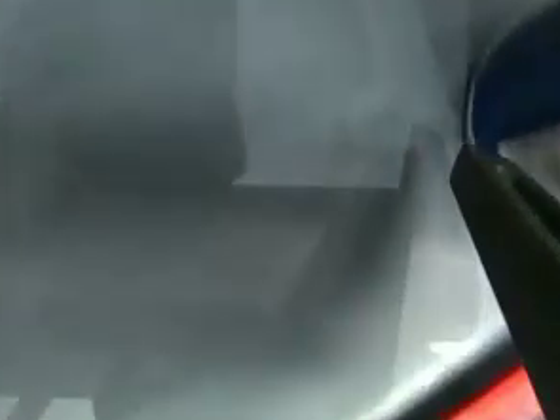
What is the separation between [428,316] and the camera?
0.151m

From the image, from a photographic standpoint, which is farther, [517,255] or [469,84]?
[469,84]

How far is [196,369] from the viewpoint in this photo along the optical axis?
0.472ft

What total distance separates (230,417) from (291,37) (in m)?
0.090

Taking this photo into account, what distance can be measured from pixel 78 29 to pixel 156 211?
0.161 ft

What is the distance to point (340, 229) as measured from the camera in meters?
0.150

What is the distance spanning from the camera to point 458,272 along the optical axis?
0.500ft

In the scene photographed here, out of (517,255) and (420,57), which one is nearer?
(517,255)

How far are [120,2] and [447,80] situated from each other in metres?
0.080

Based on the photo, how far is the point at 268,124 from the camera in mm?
150

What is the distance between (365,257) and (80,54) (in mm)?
83

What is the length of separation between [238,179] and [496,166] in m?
0.055

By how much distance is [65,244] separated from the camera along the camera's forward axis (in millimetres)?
142

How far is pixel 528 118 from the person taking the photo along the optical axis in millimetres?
130

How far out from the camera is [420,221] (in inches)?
5.98

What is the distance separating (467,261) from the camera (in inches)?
6.02

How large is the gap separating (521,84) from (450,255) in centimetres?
4.2

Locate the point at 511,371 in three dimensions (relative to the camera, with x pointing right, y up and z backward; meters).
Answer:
(0.052, -0.037, -0.156)

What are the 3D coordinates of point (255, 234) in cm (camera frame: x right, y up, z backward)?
(-0.6, -0.6, -14.7)

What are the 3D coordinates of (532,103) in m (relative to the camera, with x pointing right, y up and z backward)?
(0.047, 0.020, -0.128)

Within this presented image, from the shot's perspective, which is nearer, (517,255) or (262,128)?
(517,255)
